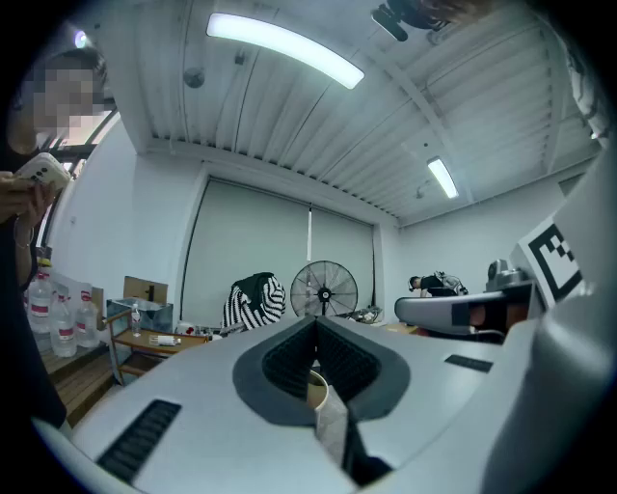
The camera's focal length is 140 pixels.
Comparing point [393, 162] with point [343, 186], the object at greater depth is point [343, 186].
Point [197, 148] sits one hundred forty-eight centimetres from the camera.
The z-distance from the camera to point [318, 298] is one hundred sixty-one centimetres.
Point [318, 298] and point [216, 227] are one hundred sixty centimetres apart.
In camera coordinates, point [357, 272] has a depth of two hundred seventy-seven centimetres.
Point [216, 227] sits one hundred seventy-four centimetres from the camera.
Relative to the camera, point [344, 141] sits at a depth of one hundred sixty centimetres.
